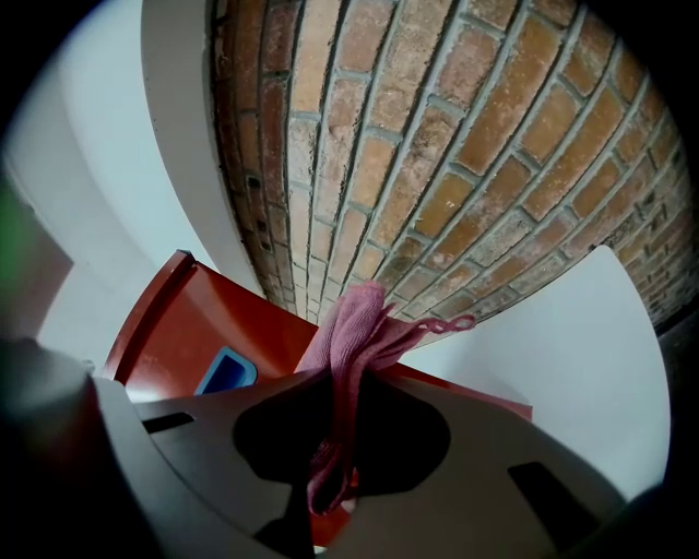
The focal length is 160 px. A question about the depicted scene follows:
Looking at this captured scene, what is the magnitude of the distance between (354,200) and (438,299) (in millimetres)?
296

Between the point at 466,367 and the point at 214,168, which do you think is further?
the point at 466,367

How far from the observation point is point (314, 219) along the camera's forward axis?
326mm

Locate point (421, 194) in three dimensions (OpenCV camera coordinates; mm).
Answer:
(112, -139, 212)

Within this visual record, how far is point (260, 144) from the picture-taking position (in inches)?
8.60

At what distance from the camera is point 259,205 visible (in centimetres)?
34.0

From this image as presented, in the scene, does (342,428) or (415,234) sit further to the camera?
(415,234)

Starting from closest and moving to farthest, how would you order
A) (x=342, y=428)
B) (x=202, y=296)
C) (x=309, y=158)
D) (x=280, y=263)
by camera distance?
(x=342, y=428), (x=202, y=296), (x=309, y=158), (x=280, y=263)

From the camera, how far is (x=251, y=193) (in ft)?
1.038

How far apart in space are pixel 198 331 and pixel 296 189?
11.11 inches

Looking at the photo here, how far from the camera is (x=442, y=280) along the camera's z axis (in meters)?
0.319

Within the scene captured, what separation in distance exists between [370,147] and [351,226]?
0.144 m

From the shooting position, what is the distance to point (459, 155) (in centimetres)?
14.9

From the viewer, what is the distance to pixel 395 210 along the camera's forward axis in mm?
247

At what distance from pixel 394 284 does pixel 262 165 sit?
38.3 cm

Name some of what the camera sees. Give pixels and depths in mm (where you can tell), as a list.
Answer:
- cloth (353, 339): 103 mm
- red box (176, 326)
- blue latch (226, 371): 103 mm

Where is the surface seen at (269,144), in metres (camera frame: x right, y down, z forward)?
(-0.132, -0.250, 0.216)

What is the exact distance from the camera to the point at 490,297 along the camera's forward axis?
0.964 feet
